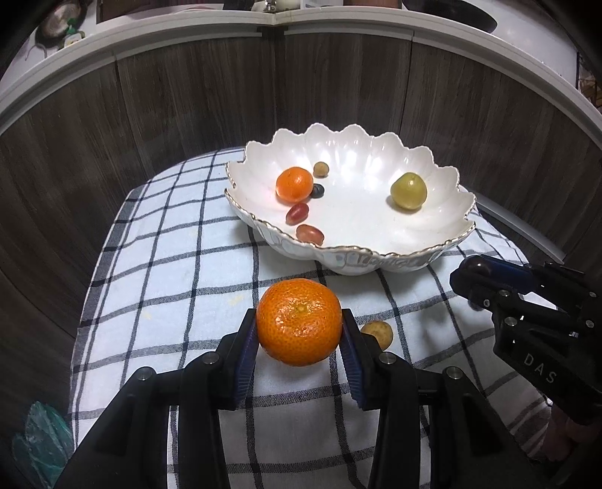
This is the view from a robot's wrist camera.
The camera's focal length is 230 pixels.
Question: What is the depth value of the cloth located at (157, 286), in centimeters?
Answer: 20.6

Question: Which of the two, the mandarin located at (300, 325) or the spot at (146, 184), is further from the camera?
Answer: spot at (146, 184)

